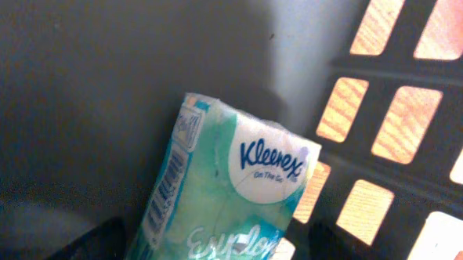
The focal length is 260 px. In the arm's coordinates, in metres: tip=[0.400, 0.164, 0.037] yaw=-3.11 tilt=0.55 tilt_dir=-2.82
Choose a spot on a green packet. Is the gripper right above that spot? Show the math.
Green packet: at (236, 173)
Where the gripper would land: (211, 231)
Gap right in the image ≈ 0.002 m
Gap up in the image ≈ 0.028 m
Image right, in the arm's axes = (cos(yaw), sin(yaw)) = (cos(-3.11), sin(-3.11)) = (-1.000, -0.032)
Image up, in the arm's axes = (-sin(yaw), cos(yaw)) = (0.032, -1.000)
Move = gap right · image right + gap up · image up = 0.002 · (-1.000, -0.032) + 0.028 · (0.032, -1.000) = (-0.001, -0.028) m
Goal = tip + move = (0.400, 0.164) + (-0.001, -0.028) = (0.399, 0.136) m
Distance to move = √((-0.001)² + (-0.028)²) = 0.028 m
Lined up (within 0.02 m)? 0.028 ≥ 0.02, so no
